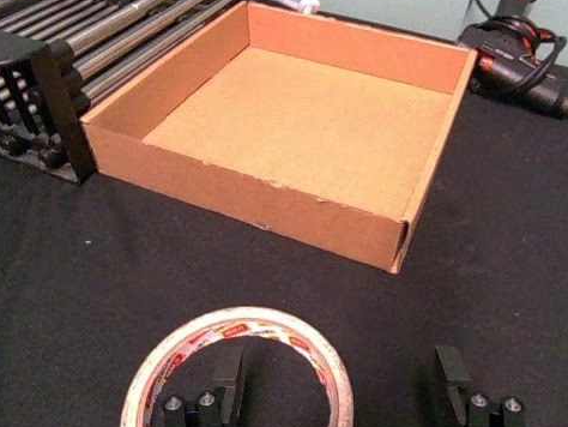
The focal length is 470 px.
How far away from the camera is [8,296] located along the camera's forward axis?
9.58 inches

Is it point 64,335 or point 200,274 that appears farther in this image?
point 200,274

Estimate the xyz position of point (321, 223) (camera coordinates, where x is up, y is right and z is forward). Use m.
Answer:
(-0.005, 0.020, 0.245)

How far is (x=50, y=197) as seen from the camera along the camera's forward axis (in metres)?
0.295

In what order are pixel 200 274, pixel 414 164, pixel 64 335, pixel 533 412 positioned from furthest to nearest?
1. pixel 414 164
2. pixel 200 274
3. pixel 64 335
4. pixel 533 412

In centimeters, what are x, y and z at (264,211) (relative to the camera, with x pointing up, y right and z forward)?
(0.1, -1.0, 26.0)

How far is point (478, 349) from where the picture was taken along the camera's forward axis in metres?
0.213

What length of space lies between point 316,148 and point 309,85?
8.3 cm

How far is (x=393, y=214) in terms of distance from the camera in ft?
0.906

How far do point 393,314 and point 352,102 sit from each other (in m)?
0.191

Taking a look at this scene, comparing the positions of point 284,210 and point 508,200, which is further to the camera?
point 508,200

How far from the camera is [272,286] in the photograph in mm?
243

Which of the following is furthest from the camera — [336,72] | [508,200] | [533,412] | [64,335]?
[336,72]

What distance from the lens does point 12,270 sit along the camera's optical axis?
256 mm

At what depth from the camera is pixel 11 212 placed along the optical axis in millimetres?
287

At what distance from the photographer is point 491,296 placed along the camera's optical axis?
233 millimetres

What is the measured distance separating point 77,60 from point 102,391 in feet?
0.656

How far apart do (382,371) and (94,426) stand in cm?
12.3

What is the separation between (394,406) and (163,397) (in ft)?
0.323

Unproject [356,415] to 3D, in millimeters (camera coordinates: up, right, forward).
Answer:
(-85, 30, 194)

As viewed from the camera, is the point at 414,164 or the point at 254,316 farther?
the point at 414,164

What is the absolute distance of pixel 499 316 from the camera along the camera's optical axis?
22.5 centimetres

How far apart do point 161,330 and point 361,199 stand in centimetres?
13.5
